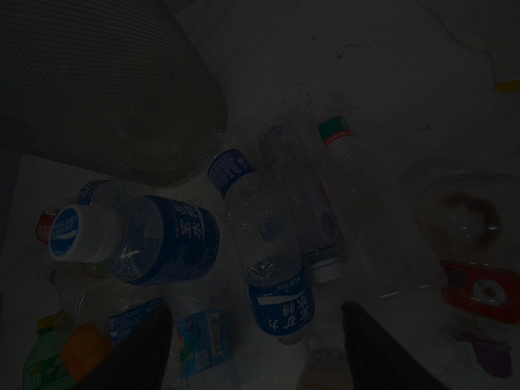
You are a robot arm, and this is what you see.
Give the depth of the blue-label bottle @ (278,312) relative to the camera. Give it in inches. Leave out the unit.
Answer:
7.9
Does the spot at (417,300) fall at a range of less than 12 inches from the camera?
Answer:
Yes.
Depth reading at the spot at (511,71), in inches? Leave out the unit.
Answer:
9.0
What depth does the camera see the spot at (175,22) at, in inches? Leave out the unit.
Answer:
10.0
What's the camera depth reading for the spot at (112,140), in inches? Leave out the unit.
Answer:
9.1
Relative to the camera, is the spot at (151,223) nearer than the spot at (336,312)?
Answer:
Yes.
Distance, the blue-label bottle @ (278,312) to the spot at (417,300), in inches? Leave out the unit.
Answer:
5.6
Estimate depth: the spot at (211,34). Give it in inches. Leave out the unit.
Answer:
16.4
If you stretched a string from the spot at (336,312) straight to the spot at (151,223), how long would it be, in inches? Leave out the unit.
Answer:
8.4
